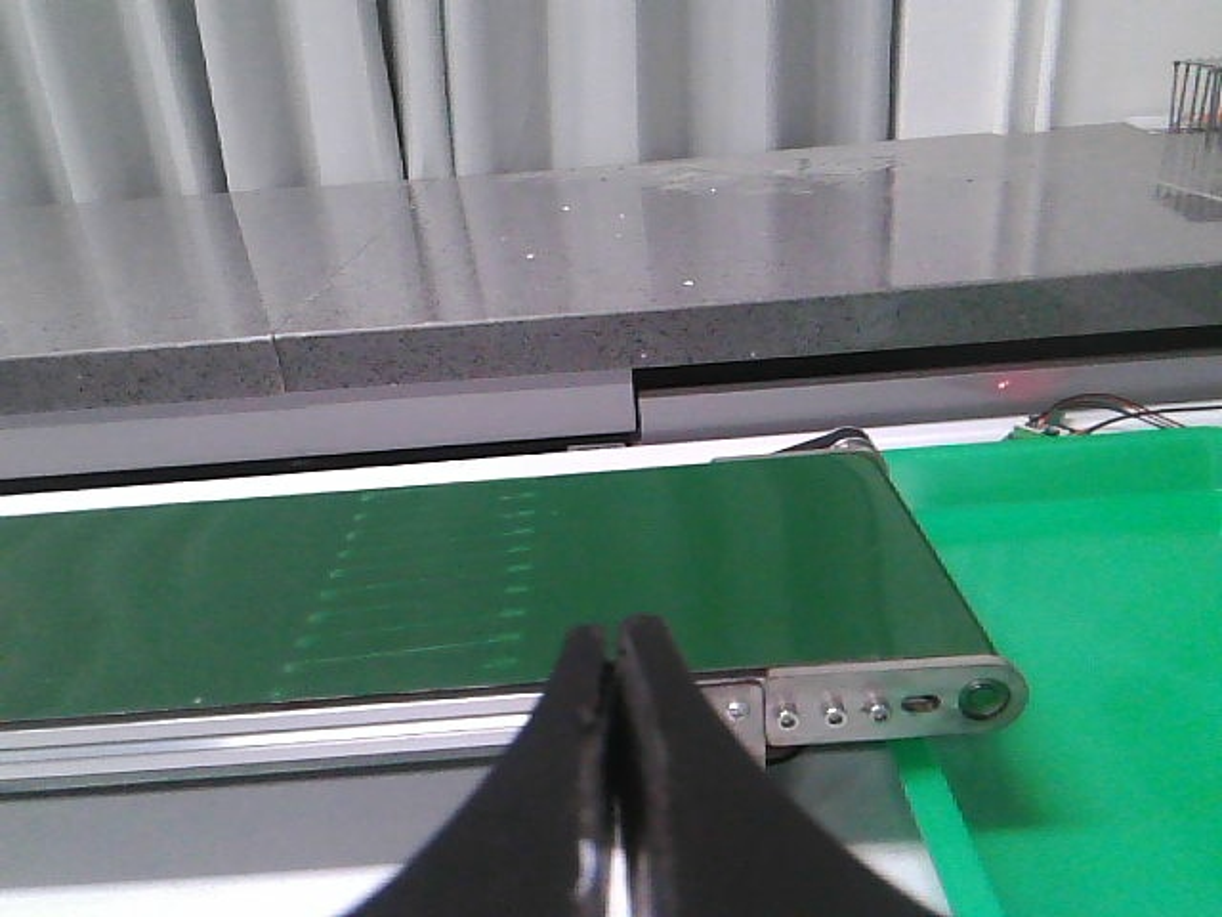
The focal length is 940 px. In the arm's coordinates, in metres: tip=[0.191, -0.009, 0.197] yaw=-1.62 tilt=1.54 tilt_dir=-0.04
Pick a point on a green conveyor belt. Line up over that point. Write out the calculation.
Green conveyor belt: at (787, 558)
Where the gripper would land: below the picture
Gap right in the picture ≈ 0.057 m
Gap up in the picture ≈ 0.217 m
Picture right, in the arm's axes = (cos(yaw), sin(yaw)) = (cos(-1.62), sin(-1.62)) = (-0.049, -0.999)
Picture up, in the arm's axes = (-sin(yaw), cos(yaw)) = (0.999, -0.049)
Move = gap right * picture right + gap up * picture up = 0.057 * (-0.049, -0.999) + 0.217 * (0.999, -0.049) = (0.214, -0.068) m
New position = tip + move = (0.191, -0.009) + (0.214, -0.068) = (0.405, -0.077) m
Length of the move = sqrt(0.214^2 + (-0.068)^2) = 0.225 m
Lined up before the move (within 0.02 m)? 0.225 >= 0.02, so no
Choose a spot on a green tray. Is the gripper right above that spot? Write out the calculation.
Green tray: at (1079, 545)
Where the gripper would land: below the picture
Gap right in the picture ≈ 0.219 m
Gap up in the picture ≈ 0.319 m
Picture right, in the arm's axes = (cos(yaw), sin(yaw)) = (cos(-1.62), sin(-1.62)) = (-0.049, -0.999)
Picture up, in the arm's axes = (-sin(yaw), cos(yaw)) = (0.999, -0.049)
Move = gap right * picture right + gap up * picture up = 0.219 * (-0.049, -0.999) + 0.319 * (0.999, -0.049) = (0.308, -0.234) m
New position = tip + move = (0.191, -0.009) + (0.308, -0.234) = (0.499, -0.243) m
Length of the move = sqrt(0.308^2 + (-0.234)^2) = 0.387 m
Lined up (within 0.02 m)? 0.387 >= 0.02, so no
